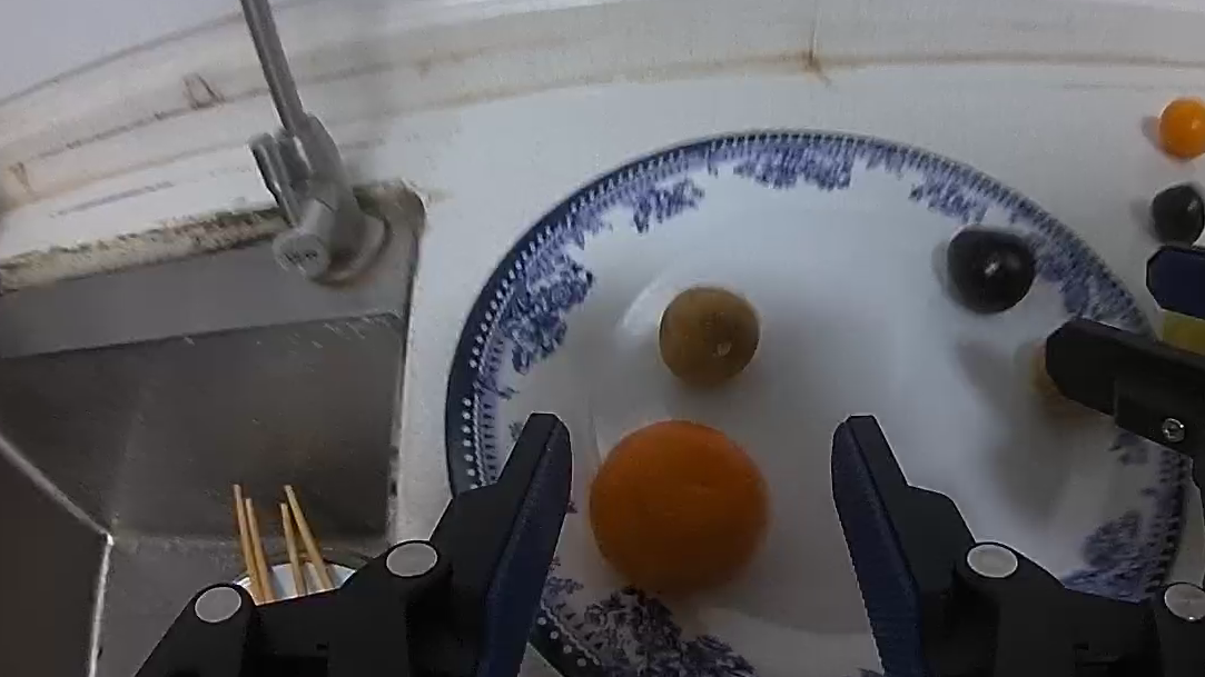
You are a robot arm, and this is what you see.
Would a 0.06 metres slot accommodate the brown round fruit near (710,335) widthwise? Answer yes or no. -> Yes.
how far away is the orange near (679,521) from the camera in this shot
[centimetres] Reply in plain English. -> The range from the camera to the orange near (679,521) is 13.6 centimetres.
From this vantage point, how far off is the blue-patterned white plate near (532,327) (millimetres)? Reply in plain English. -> The blue-patterned white plate near (532,327) is at a depth of 197 millimetres.
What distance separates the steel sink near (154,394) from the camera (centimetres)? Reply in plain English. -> Seen from the camera, the steel sink near (154,394) lies at a depth of 20.2 centimetres.
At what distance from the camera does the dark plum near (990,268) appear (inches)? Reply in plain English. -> Relative to the camera, the dark plum near (990,268) sits at a depth of 7.9 inches.
